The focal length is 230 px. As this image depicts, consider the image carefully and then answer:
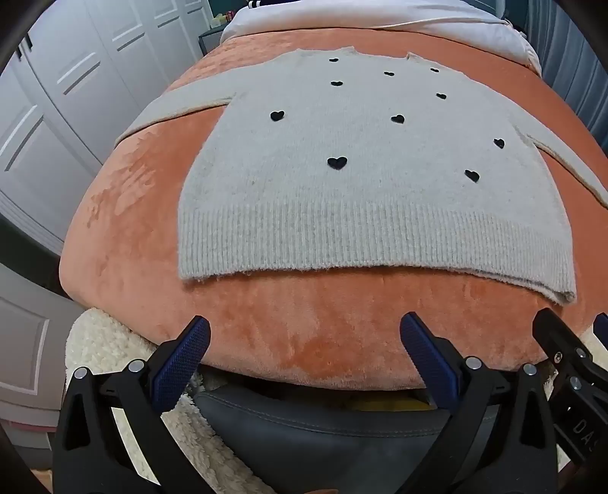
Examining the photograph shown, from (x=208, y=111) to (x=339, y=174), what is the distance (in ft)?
0.905

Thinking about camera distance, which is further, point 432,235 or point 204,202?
point 204,202

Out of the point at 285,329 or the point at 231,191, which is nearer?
the point at 285,329

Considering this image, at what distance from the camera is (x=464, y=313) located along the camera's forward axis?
158mm

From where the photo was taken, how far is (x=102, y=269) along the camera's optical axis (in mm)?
210

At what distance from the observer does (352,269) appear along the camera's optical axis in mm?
183

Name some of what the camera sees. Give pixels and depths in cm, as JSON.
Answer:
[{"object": "small grey knitted sweater", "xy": [364, 182], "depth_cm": 21.1}, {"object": "orange plush bedcover", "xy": [304, 326], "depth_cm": 17.4}, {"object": "grey seat", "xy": [304, 429], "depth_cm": 16.3}]

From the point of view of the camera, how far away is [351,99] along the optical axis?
0.936ft

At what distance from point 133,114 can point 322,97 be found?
1.176m

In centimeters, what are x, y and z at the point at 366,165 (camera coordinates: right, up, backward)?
(6.4, 8.3, -22.1)

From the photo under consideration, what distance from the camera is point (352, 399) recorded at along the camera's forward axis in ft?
1.070

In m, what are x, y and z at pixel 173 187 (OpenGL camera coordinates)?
(-0.159, 0.073, -0.249)

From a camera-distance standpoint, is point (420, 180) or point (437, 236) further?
point (420, 180)

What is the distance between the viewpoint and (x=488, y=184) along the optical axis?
195mm

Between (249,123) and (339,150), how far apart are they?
0.437 ft

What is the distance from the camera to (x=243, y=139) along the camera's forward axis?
0.260 m

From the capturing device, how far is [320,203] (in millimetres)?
203

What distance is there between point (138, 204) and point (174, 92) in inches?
14.03
